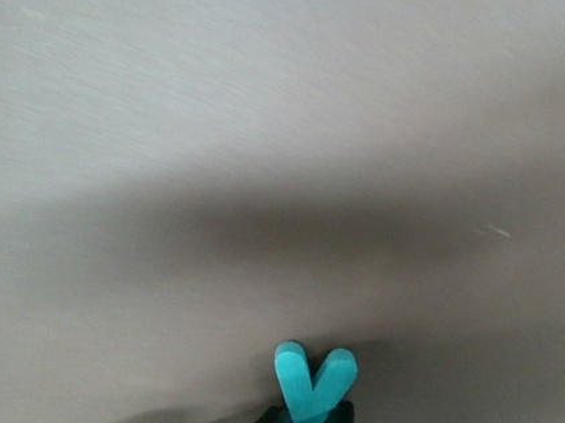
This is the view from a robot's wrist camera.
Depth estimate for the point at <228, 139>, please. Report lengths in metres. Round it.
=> Approximately 0.15 m.
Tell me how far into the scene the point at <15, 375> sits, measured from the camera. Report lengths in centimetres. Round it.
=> Approximately 15 cm.
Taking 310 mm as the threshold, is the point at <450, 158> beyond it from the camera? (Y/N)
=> N.
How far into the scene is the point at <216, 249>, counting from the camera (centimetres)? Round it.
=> Approximately 15 cm.
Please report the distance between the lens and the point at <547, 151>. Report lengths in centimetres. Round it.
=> Approximately 15 cm.
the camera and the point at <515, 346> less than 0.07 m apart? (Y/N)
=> N.
